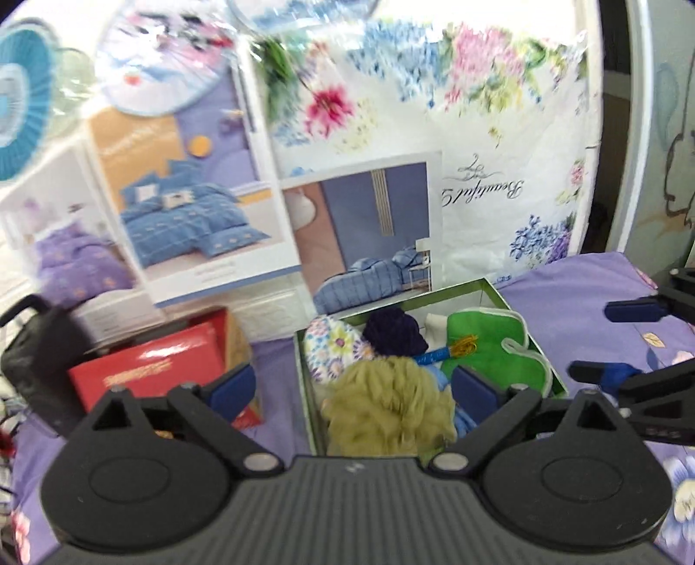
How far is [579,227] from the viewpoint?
1.606 ft

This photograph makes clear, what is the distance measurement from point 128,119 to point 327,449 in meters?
0.410

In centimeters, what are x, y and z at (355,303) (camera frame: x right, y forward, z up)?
(-0.4, 47.0, -2.1)

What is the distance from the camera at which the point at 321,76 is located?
280 mm

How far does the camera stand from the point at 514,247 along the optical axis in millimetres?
465

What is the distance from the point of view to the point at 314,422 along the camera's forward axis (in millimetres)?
323

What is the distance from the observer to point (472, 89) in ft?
1.006

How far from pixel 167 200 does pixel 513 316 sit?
42.6 cm

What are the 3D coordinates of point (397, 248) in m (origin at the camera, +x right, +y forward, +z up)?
(0.052, 0.416, 0.052)

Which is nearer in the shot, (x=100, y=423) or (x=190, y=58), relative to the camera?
(x=100, y=423)

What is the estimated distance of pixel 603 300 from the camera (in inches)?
17.24

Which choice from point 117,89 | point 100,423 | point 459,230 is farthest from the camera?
point 459,230

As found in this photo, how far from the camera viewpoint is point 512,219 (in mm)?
434

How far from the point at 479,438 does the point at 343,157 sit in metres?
0.328

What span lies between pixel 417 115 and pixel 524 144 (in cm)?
16.2

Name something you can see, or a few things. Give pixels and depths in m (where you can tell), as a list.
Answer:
- green-rimmed box (492, 290): 0.417 m
- red carton (151, 377): 0.304 m
- olive mesh puff (388, 402)
- dark purple ball (394, 335): 0.397 m
- floral cloth (332, 347): 0.383 m
- floral sheet (478, 130): 0.339 m

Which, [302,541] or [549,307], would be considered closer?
[302,541]

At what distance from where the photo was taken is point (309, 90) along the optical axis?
0.287 meters
